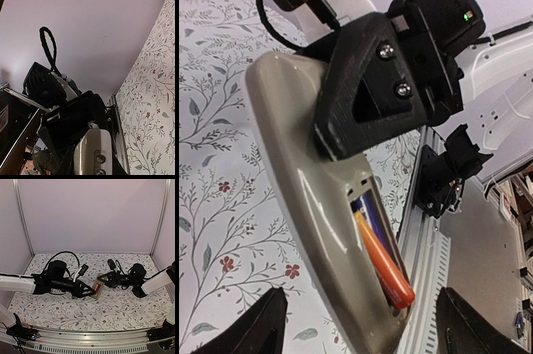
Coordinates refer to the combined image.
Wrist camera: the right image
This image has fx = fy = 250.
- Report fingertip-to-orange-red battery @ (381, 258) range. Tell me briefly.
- About 2.2 cm from the orange-red battery @ (381, 258).
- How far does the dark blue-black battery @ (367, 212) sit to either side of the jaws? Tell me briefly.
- Close to 0.2 cm to the right.
